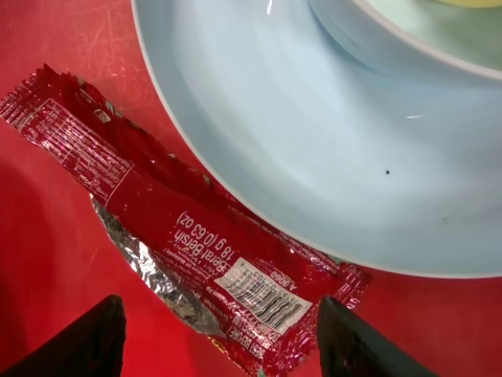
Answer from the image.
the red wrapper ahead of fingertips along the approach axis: 1.8 centimetres
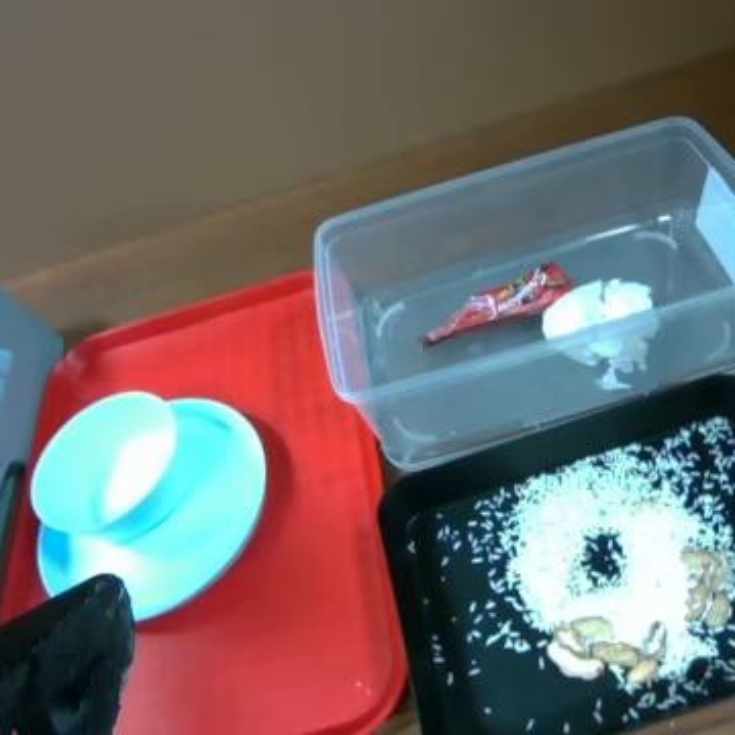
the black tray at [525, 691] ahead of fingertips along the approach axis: 20.7 centimetres
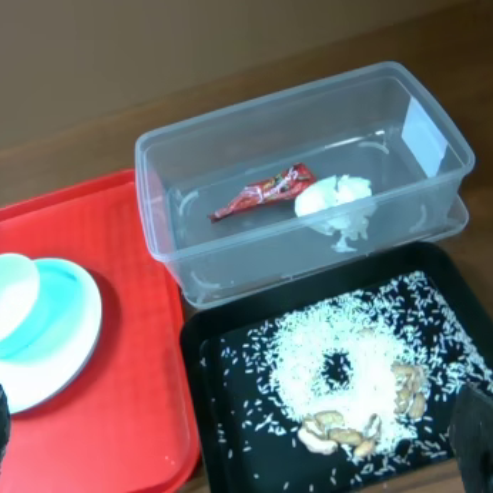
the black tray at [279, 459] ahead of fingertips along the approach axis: 20.9 centimetres
